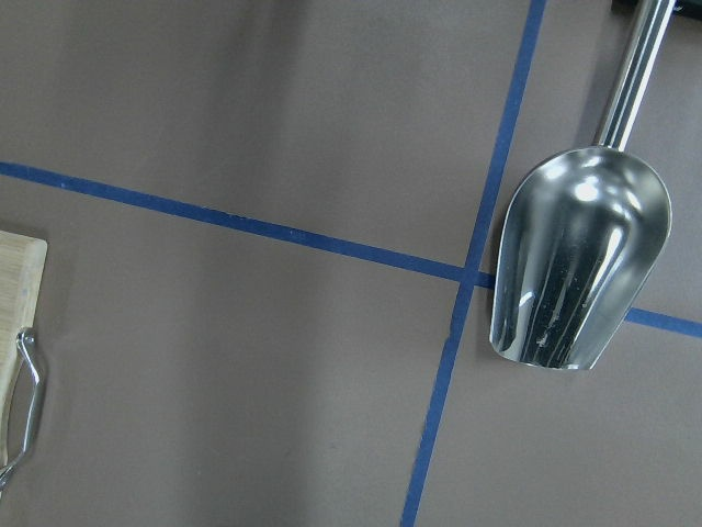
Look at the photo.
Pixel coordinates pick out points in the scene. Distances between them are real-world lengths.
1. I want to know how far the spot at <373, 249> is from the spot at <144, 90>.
The distance is about 8 inches.
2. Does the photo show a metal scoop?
Yes.
